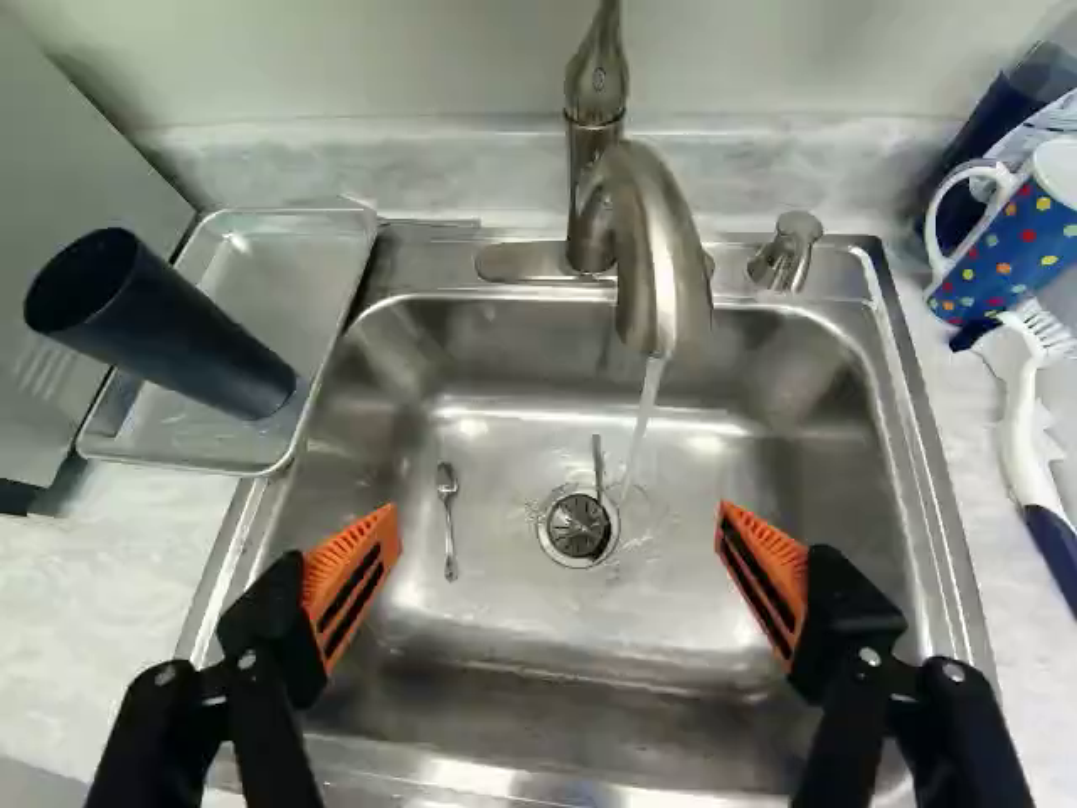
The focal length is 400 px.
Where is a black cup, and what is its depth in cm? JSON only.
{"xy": [98, 287], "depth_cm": 29.2}
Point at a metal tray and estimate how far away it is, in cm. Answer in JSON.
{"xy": [281, 270], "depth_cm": 47.9}
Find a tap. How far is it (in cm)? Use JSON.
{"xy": [630, 217], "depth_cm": 20.8}
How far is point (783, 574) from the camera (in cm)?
13.0
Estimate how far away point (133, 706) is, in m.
0.09
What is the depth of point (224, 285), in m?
0.48
